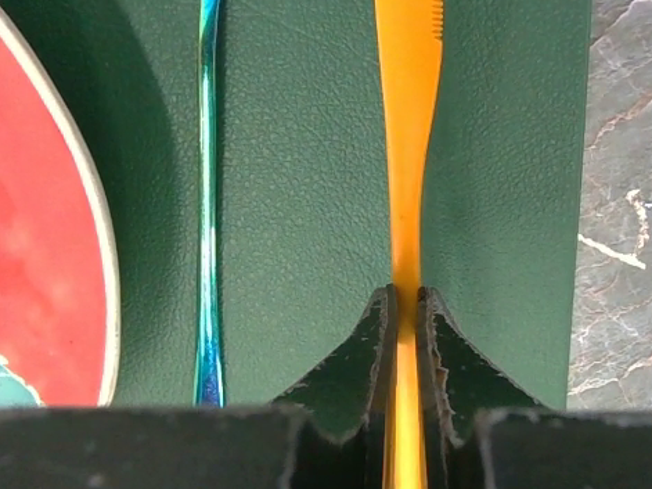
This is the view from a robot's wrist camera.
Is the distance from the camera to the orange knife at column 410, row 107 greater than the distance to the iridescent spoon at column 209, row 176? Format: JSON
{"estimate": false}
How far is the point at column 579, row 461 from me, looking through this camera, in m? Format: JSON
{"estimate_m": 0.031}
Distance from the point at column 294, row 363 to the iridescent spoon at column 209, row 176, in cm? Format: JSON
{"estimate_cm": 6.5}
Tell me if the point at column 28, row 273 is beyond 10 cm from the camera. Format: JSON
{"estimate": true}
